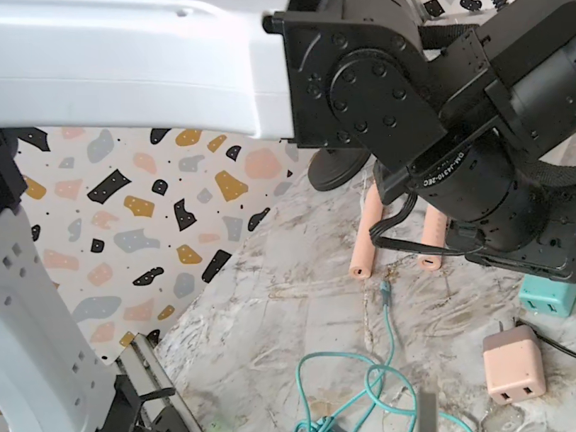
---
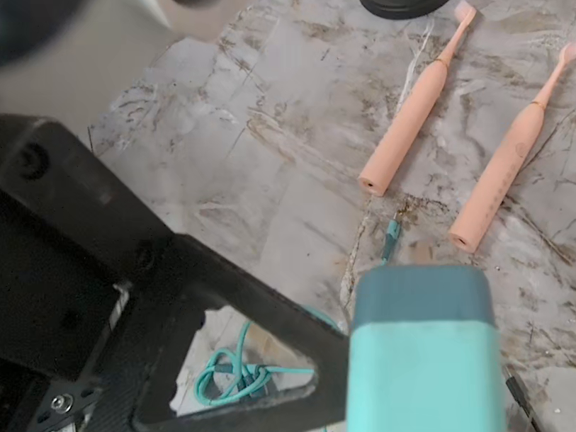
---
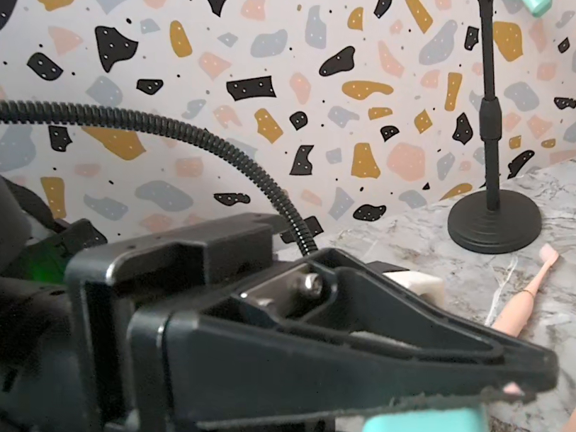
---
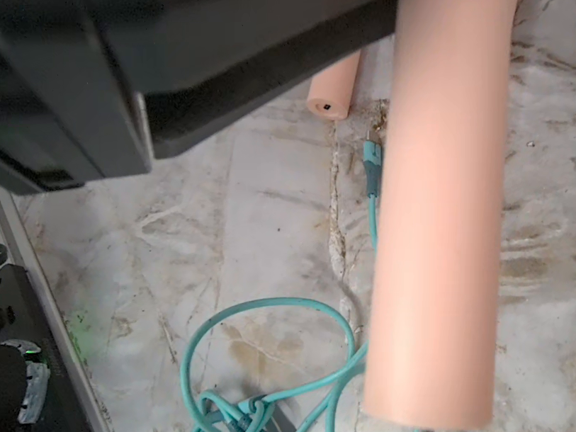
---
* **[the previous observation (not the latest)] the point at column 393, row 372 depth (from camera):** 9.1 centimetres.
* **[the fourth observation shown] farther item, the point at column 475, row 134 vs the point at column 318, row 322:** The point at column 318, row 322.
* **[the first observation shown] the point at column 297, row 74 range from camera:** 21.5 centimetres.
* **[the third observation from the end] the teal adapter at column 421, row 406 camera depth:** 7.1 centimetres.
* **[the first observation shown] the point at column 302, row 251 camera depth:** 66.1 centimetres.
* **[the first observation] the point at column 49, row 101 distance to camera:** 24.8 centimetres.
